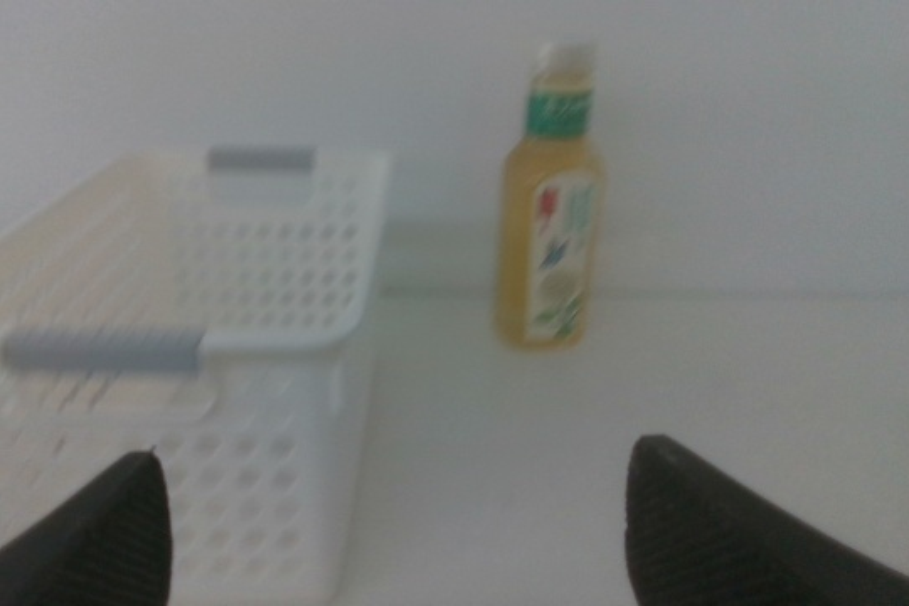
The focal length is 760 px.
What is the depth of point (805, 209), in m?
0.597
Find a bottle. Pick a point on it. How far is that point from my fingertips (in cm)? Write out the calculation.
Where the fingertips would meet: at (407, 490), depth ≈ 11.9 cm
Bottle: at (552, 169), depth ≈ 47.7 cm
Ahead = object depth - fingertip depth = 47.7 - 11.9 = 35.8 cm
Right of the fingertips ≈ 10.2 cm
Down from the fingertips ≈ -11.5 cm
Straight-line distance = √(ahead² + right² + down²) = √(35.8² + 10.2² + (-11.5)²) = 39.0 cm
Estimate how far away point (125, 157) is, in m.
0.507
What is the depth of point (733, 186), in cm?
59.2
